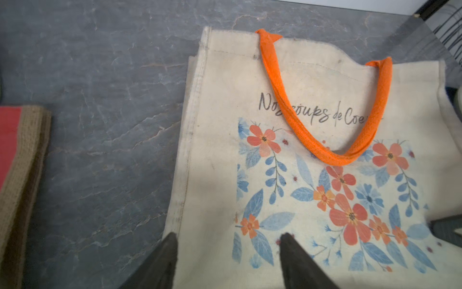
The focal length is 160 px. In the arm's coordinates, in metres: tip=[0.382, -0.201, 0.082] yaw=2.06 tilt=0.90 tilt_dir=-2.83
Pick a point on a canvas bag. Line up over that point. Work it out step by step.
Canvas bag: pixel (233, 182)
Where the gripper would land: (215, 231)
Error right in the image ≈ 0.017 m
Error up in the image ≈ 0.042 m
Image right, in the arm's axes = (cos(yaw), sin(yaw)) = (cos(2.06), sin(2.06)) = (-0.470, 0.883)
Image up, in the arm's axes = (-sin(yaw), cos(yaw)) = (-0.883, -0.470)
Move = error right × image right + error up × image up = 0.017 × (-0.470, 0.883) + 0.042 × (-0.883, -0.470) = (-0.045, -0.005) m
New position = tip + move = (0.382, -0.201) + (-0.045, -0.005) = (0.337, -0.206) m
Distance to move = √((-0.045)² + (-0.005)²) = 0.045 m
Lined up before moving (within 0.02 m)? 0.045 ≥ 0.02, so no
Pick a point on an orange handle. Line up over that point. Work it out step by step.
Orange handle: pixel (332, 159)
Where the gripper would land: (215, 231)
Error right in the image ≈ 0.131 m
Error up in the image ≈ 0.069 m
Image right, in the arm's axes = (cos(yaw), sin(yaw)) = (cos(2.06), sin(2.06)) = (-0.470, 0.883)
Image up, in the arm's axes = (-sin(yaw), cos(yaw)) = (-0.883, -0.470)
Move = error right × image right + error up × image up = 0.131 × (-0.470, 0.883) + 0.069 × (-0.883, -0.470) = (-0.122, 0.083) m
New position = tip + move = (0.382, -0.201) + (-0.122, 0.083) = (0.260, -0.118) m
Distance to move = √((-0.122)² + 0.083²) = 0.148 m
Lined up before moving (within 0.02 m)? 0.148 ≥ 0.02, so no
